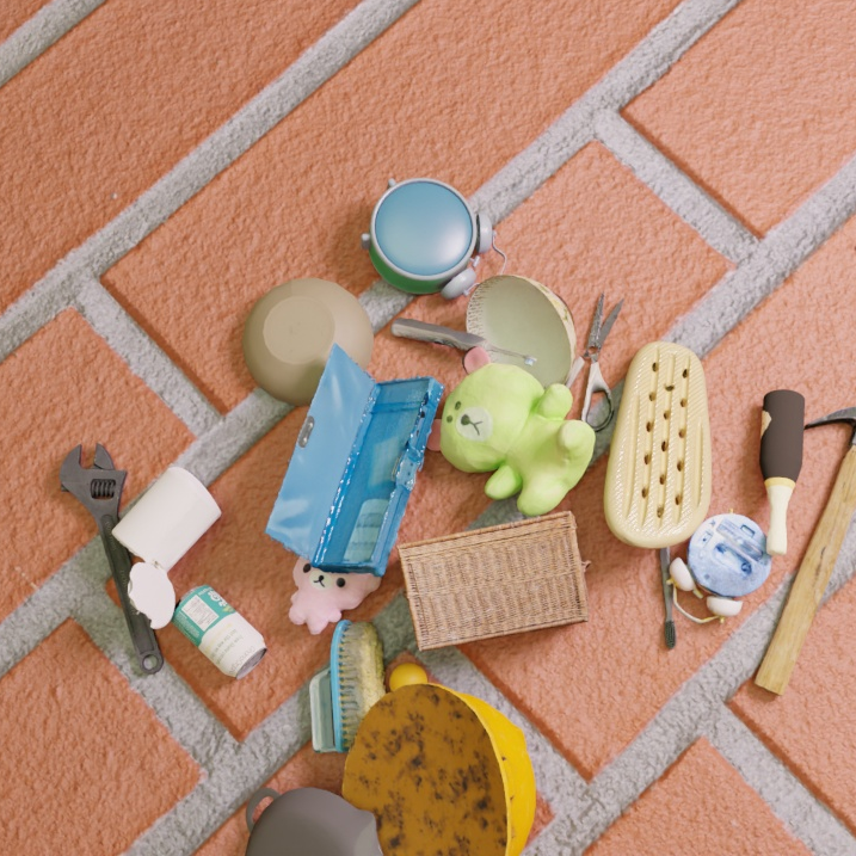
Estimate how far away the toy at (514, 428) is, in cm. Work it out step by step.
Edges: (446, 399), (585, 471)
Physical size across the line of sight ≈ 16.9 cm
Size in pixels = √((585 - 446)² + (471 - 399)²) = 157 px
Focal length ≈ 1100 px
Distance from the camera = focal length × physical size / size in pixels = 1100 × 16.9 / 157 = 118.4 cm
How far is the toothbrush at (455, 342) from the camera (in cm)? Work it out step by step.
Edges: (391, 326), (534, 357)
Physical size across the line of sight ≈ 16.5 cm
Size in pixels = √((534 - 391)² + (357 - 326)²) = 146 px
Distance from the camera = focal length × physical size / size in pixels = 1100 × 16.5 / 146 = 124.3 cm
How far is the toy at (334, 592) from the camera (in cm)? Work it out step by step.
Edges: (293, 580), (381, 580)
Physical size across the line of sight ≈ 9.5 cm
Size in pixels = 381 - 293 = 88 px
Distance from the camera = focal length × physical size / size in pixels = 1100 × 9.5 / 88 = 118.8 cm
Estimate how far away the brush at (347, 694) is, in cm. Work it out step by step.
Edges: (345, 619), (345, 752)
Physical size across the line of sight ≈ 14.2 cm
Size in pixels = 752 - 619 = 133 px
Distance from the camera = focal length × physical size / size in pixels = 1100 × 14.2 / 133 = 117.4 cm
